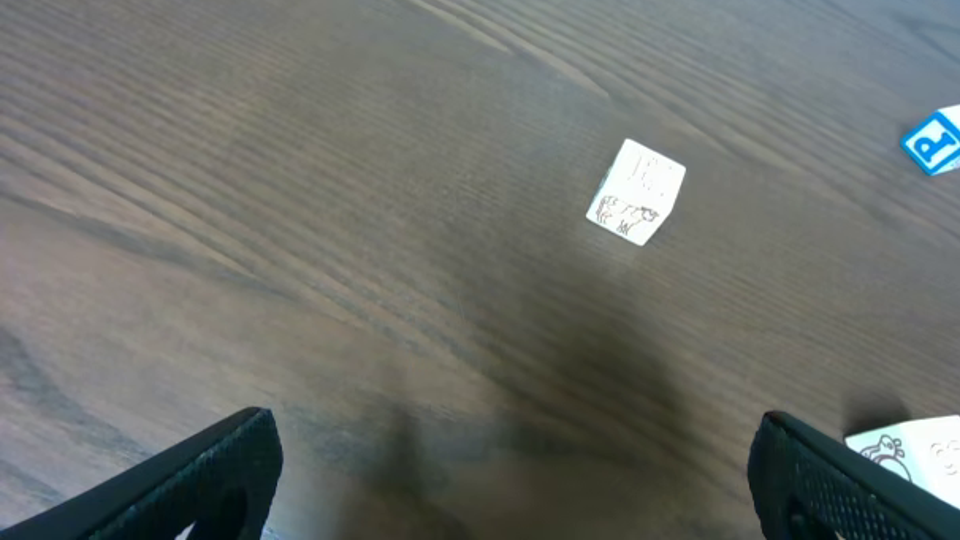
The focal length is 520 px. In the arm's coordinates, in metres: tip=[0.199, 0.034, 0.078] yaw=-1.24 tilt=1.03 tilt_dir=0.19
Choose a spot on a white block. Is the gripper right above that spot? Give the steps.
White block: pixel (637, 192)
Going straight down, the gripper lands at: (446, 496)
Error right in the image ≈ 0.067 m
Error up in the image ≈ 0.116 m
Image right, in the arm's axes = (cos(yaw), sin(yaw)) = (cos(-1.24), sin(-1.24)) = (0.325, -0.946)
Image up, in the arm's axes = (-sin(yaw), cos(yaw)) = (0.946, 0.325)
Move = error right × image right + error up × image up = 0.067 × (0.325, -0.946) + 0.116 × (0.946, 0.325) = (0.132, -0.026) m
Target = tip + move = (0.199, 0.034) + (0.132, -0.026) = (0.331, 0.008) m
Length of the move = √(0.132² + (-0.026)²) = 0.135 m
Lined up (within 0.02 m)? 0.135 ≥ 0.02, so no
